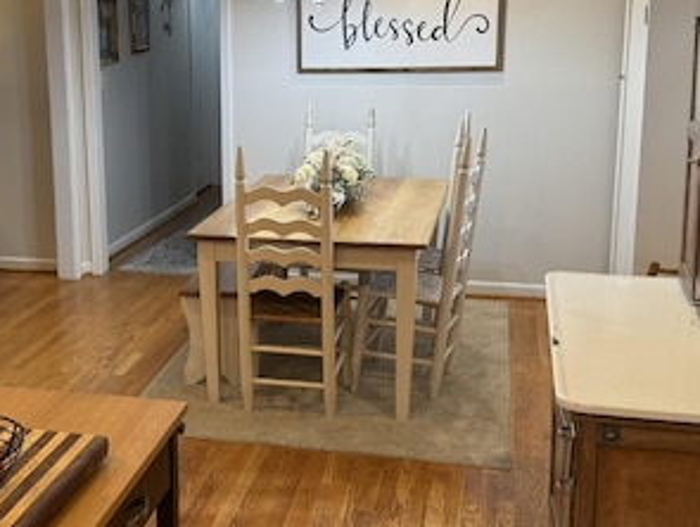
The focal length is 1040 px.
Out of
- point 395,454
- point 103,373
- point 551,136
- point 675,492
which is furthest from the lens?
point 551,136

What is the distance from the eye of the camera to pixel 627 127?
4994 mm

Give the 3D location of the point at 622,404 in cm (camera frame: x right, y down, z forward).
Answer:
(60, 31, 245)

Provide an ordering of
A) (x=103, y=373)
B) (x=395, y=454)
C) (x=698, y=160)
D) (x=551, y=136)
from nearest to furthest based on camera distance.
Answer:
(x=698, y=160) → (x=395, y=454) → (x=103, y=373) → (x=551, y=136)

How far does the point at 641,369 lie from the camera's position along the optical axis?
2.67 m

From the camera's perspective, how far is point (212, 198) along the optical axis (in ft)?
30.2

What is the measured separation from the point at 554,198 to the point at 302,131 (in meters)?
1.46

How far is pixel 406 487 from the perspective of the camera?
3790mm

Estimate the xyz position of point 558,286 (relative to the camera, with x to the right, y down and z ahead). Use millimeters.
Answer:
(640, 67, 3369)

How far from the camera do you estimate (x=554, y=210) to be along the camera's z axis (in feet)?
19.7

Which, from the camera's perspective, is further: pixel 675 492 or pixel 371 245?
pixel 371 245

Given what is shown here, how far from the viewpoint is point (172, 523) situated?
2.09m

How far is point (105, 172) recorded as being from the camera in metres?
6.63

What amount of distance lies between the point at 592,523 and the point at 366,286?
7.20 ft

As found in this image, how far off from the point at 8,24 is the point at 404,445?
3.75m

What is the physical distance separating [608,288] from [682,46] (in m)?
1.57

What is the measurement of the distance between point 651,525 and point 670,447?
197 millimetres

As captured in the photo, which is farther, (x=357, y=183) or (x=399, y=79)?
(x=399, y=79)

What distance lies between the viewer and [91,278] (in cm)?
642

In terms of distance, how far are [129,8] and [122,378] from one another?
3.34 meters

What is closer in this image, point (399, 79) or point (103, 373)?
point (103, 373)

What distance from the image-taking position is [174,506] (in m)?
2.10

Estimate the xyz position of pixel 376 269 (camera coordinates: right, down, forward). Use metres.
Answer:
(0.10, 0.02, 4.26)
